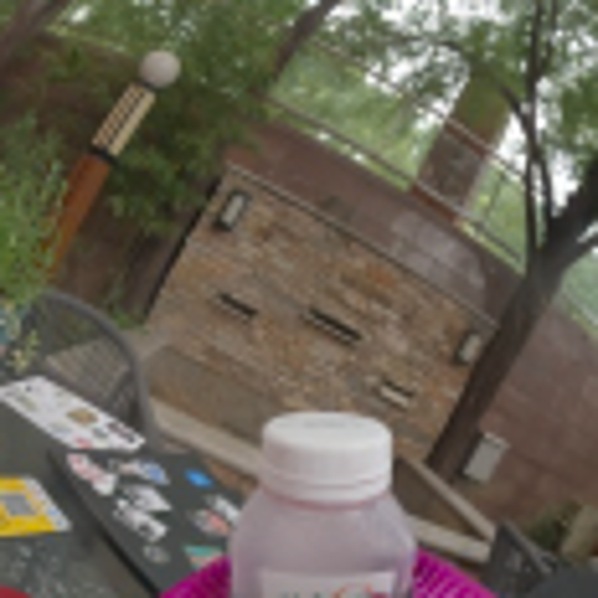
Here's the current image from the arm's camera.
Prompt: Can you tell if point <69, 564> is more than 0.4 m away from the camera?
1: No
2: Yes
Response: 1

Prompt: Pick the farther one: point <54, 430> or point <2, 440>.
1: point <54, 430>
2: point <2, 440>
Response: 1

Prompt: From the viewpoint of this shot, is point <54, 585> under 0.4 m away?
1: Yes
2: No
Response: 1

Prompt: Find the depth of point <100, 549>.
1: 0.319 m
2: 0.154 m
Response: 1

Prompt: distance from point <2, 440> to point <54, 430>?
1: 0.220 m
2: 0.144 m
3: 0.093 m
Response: 3

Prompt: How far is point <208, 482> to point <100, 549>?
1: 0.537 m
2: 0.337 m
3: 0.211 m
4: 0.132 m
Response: 3

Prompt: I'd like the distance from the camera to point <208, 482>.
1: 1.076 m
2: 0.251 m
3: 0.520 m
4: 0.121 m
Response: 3

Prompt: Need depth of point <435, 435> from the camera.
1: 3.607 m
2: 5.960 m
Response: 1

